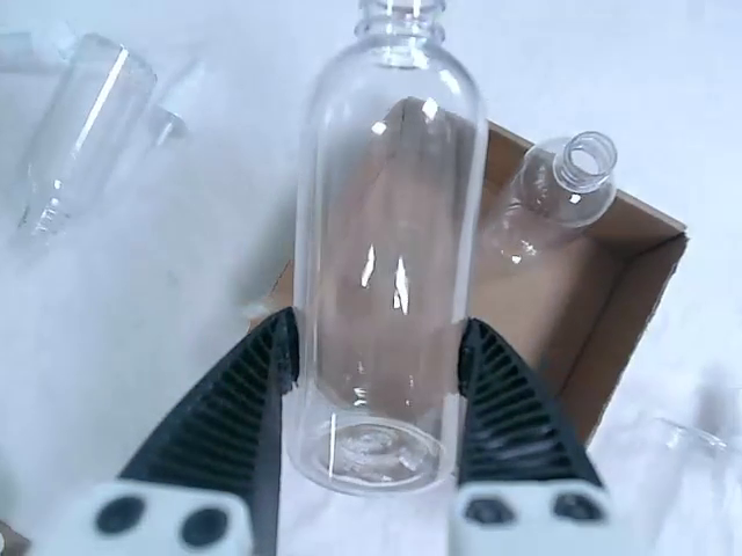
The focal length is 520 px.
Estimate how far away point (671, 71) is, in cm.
33.5
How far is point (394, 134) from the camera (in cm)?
11.9
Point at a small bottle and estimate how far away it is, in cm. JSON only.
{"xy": [560, 191], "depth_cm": 20.3}
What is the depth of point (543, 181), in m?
0.209
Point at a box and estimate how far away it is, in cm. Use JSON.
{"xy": [575, 313], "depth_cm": 29.5}
